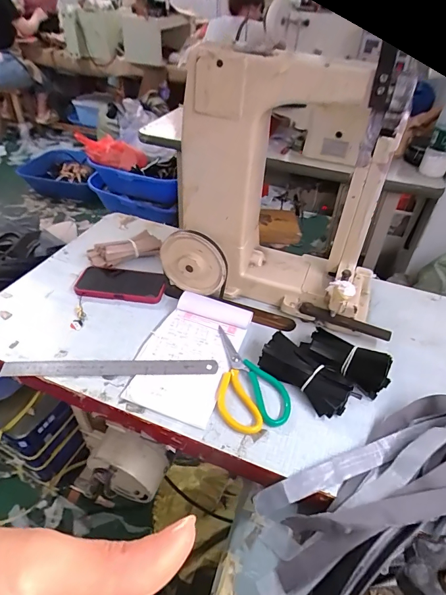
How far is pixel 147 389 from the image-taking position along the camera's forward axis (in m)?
0.547

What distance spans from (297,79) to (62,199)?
8.185 feet

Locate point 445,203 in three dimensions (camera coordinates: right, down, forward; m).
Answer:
(0.928, -0.395, 1.543)

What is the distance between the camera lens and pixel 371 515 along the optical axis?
415mm

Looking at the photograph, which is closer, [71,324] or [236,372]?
[236,372]

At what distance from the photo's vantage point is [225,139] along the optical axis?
0.570m

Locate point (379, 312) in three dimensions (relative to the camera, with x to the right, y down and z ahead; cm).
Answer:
(30.8, 3.0, 72.7)

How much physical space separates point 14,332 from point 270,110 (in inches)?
21.52

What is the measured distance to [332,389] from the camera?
0.530 m

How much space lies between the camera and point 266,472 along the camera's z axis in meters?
0.473

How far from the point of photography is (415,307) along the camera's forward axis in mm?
755

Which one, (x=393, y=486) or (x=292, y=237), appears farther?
(x=292, y=237)

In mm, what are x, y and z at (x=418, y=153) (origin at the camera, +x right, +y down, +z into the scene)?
(818, -603, 1541)

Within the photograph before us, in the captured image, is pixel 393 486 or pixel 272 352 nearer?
pixel 393 486

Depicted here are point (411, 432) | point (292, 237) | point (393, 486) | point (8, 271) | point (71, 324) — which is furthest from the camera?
point (292, 237)

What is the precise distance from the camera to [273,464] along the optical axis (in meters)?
0.477

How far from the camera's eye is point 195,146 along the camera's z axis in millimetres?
590

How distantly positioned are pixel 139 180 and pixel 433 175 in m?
1.278

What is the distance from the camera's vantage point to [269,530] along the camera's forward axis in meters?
0.465

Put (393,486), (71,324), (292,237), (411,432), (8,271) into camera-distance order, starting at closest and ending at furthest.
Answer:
1. (393,486)
2. (411,432)
3. (71,324)
4. (8,271)
5. (292,237)

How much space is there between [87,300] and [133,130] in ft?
5.491

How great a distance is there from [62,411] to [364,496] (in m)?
0.814

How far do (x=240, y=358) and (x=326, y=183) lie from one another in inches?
51.80
